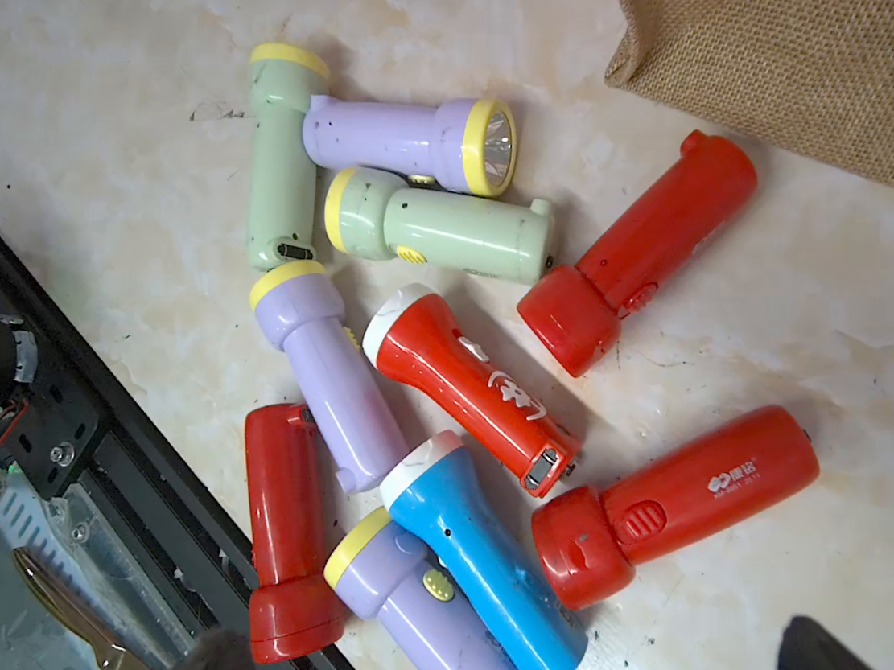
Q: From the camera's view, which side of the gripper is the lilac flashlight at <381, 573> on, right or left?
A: left
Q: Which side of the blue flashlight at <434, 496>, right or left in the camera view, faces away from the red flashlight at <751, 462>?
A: left
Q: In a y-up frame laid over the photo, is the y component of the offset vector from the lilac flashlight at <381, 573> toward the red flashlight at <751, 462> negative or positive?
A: positive
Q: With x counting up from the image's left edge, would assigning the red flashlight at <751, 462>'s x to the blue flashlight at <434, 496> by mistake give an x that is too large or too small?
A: too large
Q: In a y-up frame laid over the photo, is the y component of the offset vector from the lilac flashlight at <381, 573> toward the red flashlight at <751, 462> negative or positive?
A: positive
